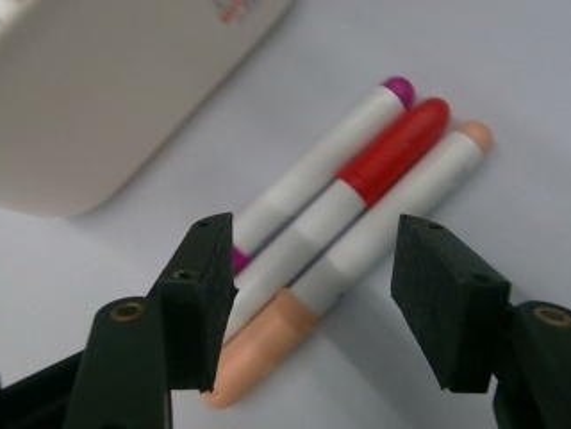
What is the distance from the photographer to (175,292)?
70 millimetres

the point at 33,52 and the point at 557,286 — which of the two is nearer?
the point at 33,52

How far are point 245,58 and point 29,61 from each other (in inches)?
3.84

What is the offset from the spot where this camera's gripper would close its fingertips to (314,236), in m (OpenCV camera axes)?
(0.004, 0.001, 0.025)

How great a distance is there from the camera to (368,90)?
0.162 metres

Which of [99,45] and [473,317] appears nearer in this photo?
[473,317]

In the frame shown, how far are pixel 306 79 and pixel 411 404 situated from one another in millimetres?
132

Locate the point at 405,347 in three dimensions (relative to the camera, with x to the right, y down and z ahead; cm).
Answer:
(4.2, 4.6, 13.5)

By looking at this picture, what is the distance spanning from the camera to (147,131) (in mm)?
152

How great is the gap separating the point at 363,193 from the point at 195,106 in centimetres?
8.2

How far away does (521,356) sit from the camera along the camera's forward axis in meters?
0.063

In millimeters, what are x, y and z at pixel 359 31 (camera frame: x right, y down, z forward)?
(32, -80, 170)

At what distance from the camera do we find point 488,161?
0.476 ft

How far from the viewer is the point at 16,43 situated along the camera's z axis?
0.094 meters

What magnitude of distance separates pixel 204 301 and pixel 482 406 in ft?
0.322

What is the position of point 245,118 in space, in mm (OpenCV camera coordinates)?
(-18, -42, 169)

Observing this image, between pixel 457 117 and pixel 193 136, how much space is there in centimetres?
11.0

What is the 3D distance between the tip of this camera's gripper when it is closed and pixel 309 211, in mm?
29

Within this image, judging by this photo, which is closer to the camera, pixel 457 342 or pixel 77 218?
pixel 457 342

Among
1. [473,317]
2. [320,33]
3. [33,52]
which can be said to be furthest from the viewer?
[320,33]

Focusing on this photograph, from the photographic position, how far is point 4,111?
0.338ft

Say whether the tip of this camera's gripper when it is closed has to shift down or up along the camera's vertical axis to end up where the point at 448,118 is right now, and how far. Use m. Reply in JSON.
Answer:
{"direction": "up", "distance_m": 0.041}

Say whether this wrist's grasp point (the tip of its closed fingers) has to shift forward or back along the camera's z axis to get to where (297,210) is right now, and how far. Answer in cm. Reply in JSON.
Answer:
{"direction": "forward", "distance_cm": 3.0}

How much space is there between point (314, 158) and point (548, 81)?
94mm

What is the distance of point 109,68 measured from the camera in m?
0.119

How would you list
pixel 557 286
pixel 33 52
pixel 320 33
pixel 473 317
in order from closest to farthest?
pixel 473 317, pixel 33 52, pixel 557 286, pixel 320 33

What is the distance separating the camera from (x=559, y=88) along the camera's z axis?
0.147m
